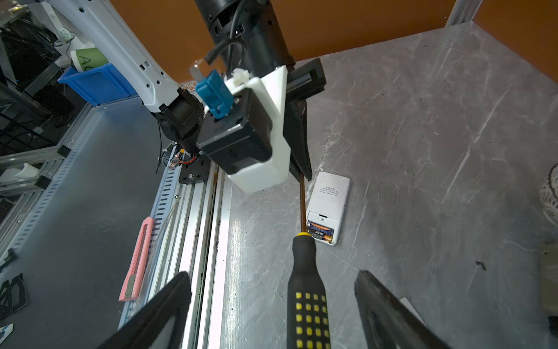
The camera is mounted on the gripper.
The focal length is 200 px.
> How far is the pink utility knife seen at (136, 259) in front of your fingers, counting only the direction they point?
19.8 centimeters.
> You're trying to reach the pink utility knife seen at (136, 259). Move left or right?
Left.
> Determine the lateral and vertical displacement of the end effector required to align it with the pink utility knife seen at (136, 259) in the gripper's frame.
Left by 25.3 centimeters / down by 22.1 centimeters.
